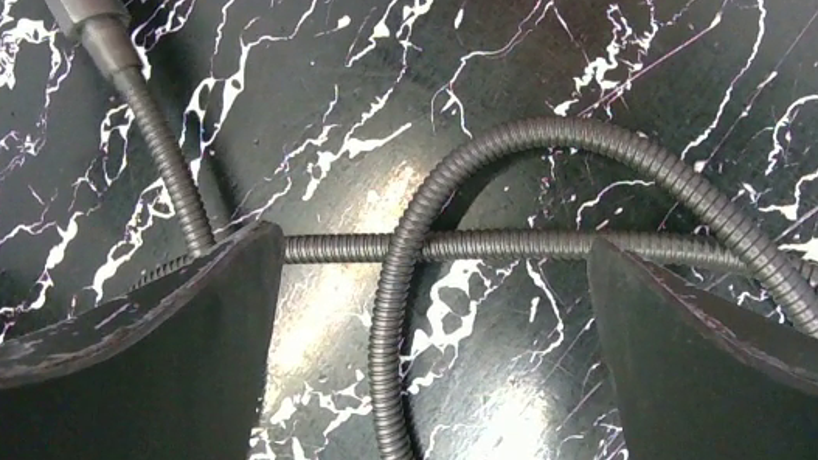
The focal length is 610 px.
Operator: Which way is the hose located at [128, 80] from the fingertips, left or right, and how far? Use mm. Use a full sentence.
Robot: To be in line with the hose located at [128, 80], the fingertips should slide 148 mm to the left.
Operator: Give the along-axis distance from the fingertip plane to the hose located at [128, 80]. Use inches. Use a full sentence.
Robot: For the fingertips to be even with the hose located at [128, 80], the arm must advance 5.6 in.
